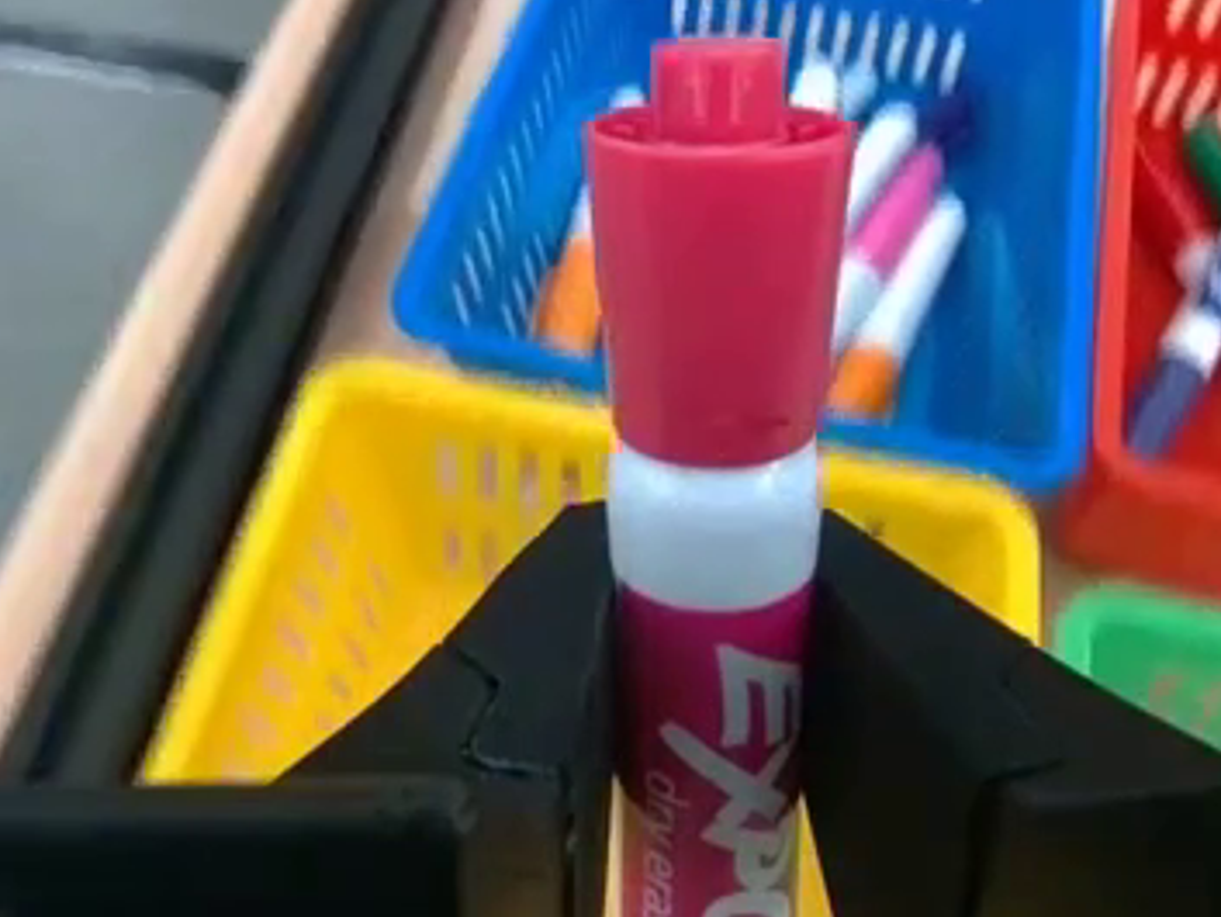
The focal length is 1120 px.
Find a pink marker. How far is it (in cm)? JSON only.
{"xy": [714, 167], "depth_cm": 6.9}
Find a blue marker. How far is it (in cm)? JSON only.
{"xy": [1191, 344], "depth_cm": 22.8}
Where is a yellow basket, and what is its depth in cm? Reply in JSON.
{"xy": [430, 461], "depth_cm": 18.6}
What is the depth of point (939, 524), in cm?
17.0
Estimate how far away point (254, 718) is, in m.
0.163
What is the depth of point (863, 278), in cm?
24.1
